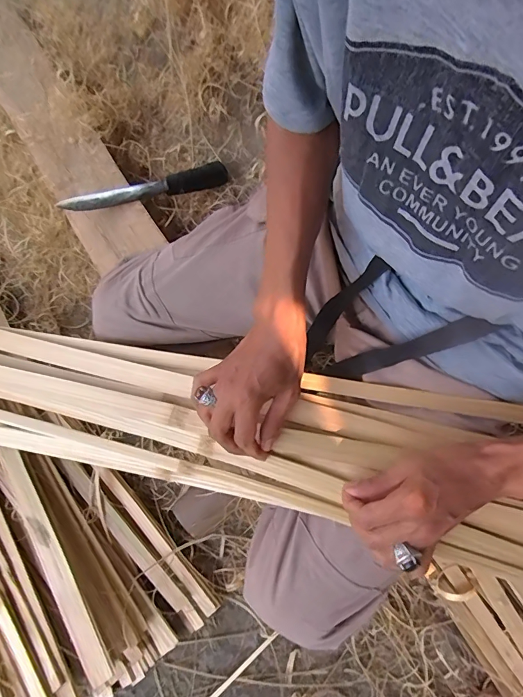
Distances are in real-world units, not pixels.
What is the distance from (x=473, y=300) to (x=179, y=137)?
72.4cm

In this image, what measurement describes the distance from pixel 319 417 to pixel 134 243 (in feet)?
1.50

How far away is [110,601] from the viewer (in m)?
0.58

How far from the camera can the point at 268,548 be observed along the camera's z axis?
1.469 feet

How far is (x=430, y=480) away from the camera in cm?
34.7

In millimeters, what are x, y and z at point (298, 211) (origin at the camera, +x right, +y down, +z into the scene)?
(35, -131, 389)

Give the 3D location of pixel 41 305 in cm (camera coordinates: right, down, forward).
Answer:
(-39.9, -7.7, 74.3)

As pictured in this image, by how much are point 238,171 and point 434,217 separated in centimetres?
62.8

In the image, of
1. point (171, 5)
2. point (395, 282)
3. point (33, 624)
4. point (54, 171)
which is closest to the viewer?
point (395, 282)

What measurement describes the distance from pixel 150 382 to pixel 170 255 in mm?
164

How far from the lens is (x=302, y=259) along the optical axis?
39.5 centimetres

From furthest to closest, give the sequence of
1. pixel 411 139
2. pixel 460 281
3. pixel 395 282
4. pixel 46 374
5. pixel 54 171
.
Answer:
pixel 54 171 > pixel 46 374 > pixel 395 282 > pixel 460 281 > pixel 411 139

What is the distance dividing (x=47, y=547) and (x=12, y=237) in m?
0.53

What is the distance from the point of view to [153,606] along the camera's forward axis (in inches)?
24.10

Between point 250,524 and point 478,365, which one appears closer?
point 478,365

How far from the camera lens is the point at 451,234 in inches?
11.61

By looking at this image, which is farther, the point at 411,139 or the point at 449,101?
the point at 411,139

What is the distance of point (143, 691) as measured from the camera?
0.62 meters

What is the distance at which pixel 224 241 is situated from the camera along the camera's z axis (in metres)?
0.50

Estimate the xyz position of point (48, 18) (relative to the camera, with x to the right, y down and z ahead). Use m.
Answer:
(-0.419, -0.648, 0.806)

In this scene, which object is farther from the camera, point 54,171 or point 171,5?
point 171,5

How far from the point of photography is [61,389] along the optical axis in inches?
20.13

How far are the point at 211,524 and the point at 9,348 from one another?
39.2 cm
